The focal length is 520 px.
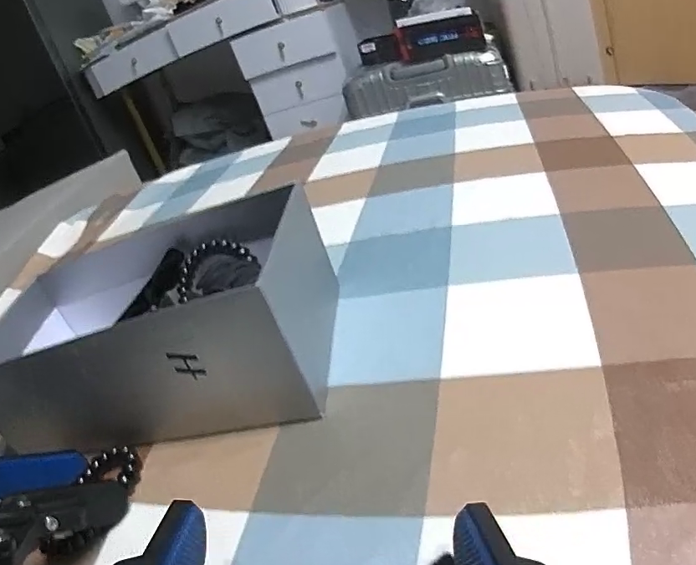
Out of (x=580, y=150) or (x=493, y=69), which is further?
(x=493, y=69)

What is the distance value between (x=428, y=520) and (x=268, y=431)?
8.0cm

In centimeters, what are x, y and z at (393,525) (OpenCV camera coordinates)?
(1.5, 7.5, 14.7)

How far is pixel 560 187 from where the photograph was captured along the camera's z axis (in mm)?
303

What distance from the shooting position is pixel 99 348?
0.18m

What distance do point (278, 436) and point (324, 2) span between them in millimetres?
1773

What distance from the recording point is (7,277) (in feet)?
1.65

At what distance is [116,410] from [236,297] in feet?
0.28

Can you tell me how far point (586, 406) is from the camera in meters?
0.16

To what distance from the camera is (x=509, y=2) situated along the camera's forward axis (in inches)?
52.59

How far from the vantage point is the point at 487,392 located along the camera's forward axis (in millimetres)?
183

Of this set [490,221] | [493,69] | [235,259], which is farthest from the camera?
[493,69]

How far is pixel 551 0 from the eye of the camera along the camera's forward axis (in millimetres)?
1306

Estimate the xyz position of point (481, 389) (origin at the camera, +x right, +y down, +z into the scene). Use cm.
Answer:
(5.0, 3.9, 18.5)

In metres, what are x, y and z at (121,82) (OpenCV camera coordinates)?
(-0.839, -0.801, 1.738)

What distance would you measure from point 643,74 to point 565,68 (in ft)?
2.29

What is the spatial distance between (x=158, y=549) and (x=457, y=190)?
297 millimetres

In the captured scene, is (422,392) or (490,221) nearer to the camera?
(422,392)

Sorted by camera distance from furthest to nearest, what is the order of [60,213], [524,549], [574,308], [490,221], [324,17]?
[324,17] → [60,213] → [490,221] → [574,308] → [524,549]

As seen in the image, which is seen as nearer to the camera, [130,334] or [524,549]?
[524,549]

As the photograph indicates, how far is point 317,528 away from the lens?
15.4 centimetres

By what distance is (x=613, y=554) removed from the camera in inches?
4.56

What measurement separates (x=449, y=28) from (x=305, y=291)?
1314 mm
